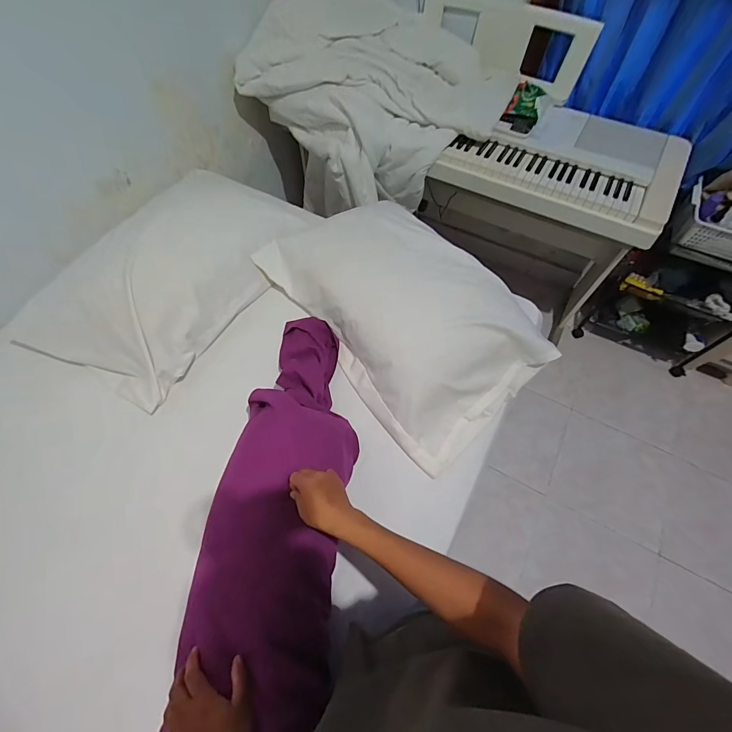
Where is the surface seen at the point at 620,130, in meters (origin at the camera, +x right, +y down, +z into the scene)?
(0.759, -0.702, 1.049)

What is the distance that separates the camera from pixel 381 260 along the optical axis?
2.583 feet

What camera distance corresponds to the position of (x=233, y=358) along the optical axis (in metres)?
0.869

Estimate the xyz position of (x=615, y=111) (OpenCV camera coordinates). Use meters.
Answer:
(0.790, -0.806, 1.114)

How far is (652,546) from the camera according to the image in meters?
1.188

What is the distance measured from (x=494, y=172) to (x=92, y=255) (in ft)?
3.514

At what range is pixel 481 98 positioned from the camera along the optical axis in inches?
44.41

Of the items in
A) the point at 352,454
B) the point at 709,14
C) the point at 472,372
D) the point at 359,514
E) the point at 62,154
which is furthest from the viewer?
the point at 62,154

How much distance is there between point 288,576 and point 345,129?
1218 mm

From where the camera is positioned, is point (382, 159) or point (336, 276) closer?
point (336, 276)

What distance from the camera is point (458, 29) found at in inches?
44.98

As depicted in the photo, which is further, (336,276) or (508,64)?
(508,64)

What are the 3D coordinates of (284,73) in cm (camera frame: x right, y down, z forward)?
(-25.9, -93.4, 112.0)

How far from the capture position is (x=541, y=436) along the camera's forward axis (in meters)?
1.327

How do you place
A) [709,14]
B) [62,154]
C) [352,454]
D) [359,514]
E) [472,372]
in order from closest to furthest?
[359,514]
[352,454]
[472,372]
[709,14]
[62,154]

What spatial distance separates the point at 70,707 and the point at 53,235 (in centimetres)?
121.8

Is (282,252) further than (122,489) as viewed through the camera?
Yes

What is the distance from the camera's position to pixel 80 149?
110.7 centimetres

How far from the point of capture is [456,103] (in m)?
1.120

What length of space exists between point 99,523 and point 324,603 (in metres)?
0.486

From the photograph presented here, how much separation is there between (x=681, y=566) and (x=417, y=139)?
64.33 inches

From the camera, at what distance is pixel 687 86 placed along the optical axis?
96.1 centimetres

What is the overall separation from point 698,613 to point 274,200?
175.2 centimetres
